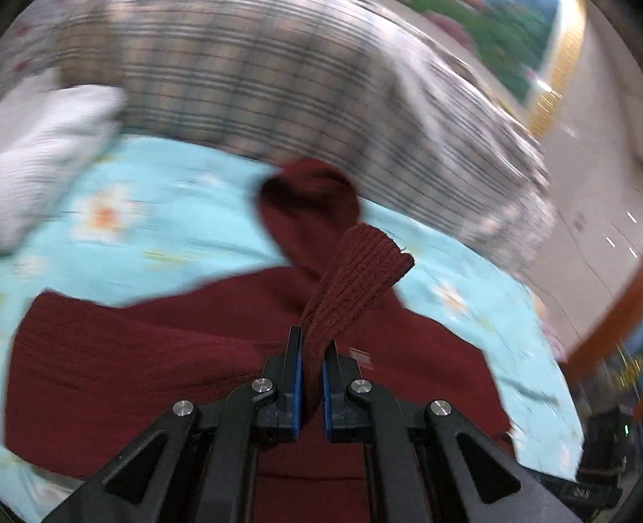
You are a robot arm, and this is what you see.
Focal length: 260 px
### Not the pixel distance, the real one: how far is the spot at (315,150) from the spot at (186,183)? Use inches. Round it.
9 in

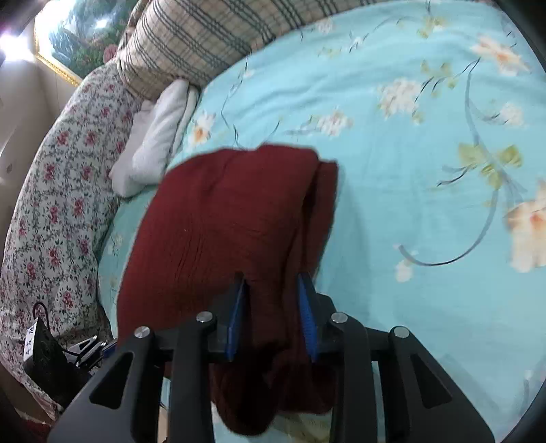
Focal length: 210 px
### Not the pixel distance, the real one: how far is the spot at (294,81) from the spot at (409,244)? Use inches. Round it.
11 in

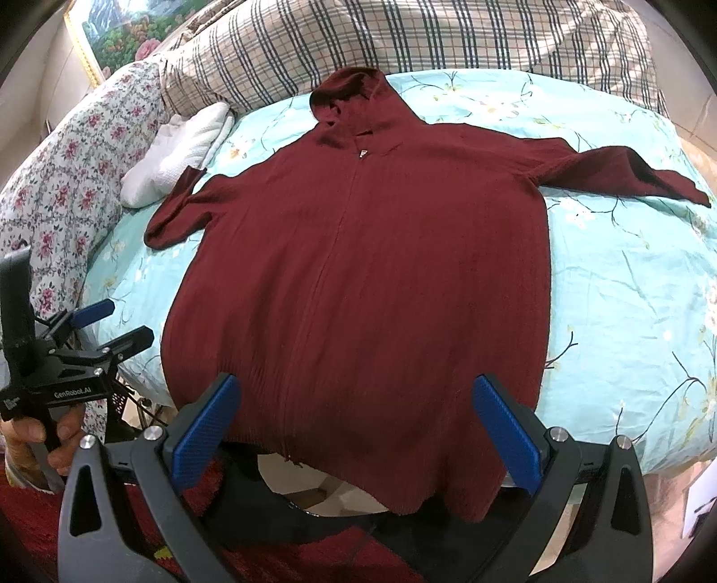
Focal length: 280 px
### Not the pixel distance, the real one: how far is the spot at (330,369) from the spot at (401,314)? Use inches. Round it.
3 in

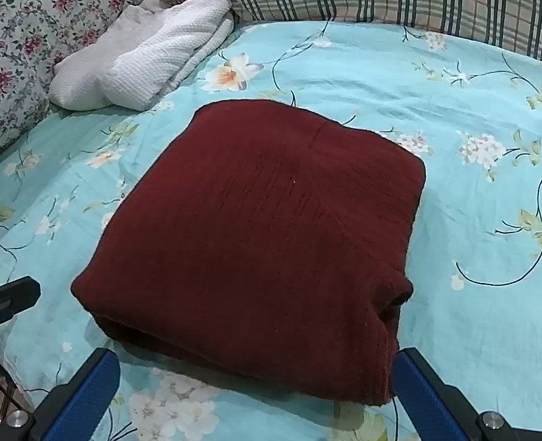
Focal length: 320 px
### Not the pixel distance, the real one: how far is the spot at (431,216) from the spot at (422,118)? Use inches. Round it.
6 in

